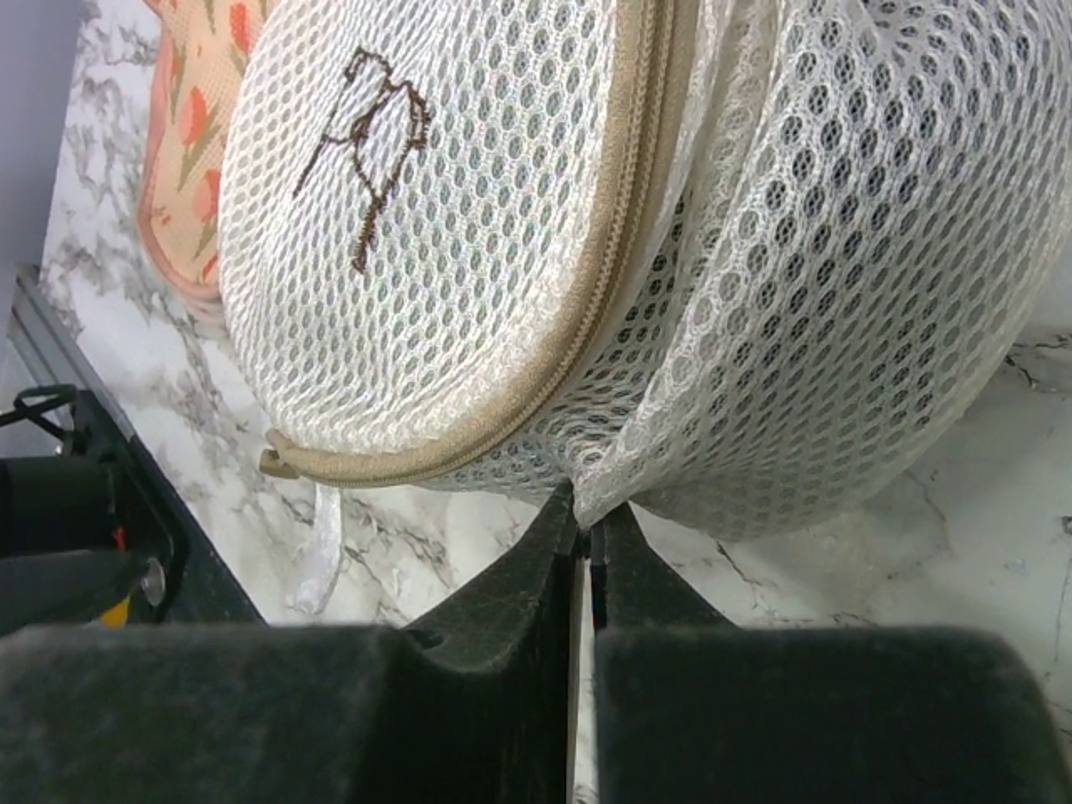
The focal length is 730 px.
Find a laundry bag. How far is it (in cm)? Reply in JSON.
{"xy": [644, 238], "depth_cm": 10.0}
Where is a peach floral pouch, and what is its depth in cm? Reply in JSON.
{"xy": [205, 79], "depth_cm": 36.4}
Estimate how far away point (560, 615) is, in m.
0.09
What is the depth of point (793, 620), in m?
0.20
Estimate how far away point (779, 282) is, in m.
0.10
